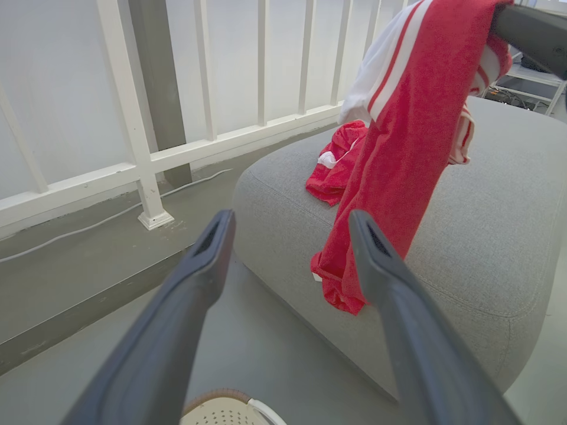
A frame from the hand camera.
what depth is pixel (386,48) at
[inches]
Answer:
I'd say 8.1 inches.
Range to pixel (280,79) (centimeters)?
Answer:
Looks like 104.5 centimeters.
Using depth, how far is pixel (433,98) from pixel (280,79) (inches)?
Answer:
Looks like 37.7 inches.
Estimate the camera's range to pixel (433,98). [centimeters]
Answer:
It's about 18.8 centimeters away.
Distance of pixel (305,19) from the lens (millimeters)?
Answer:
Pixel (305,19) sits about 893 millimeters away.
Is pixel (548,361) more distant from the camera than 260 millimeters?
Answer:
yep
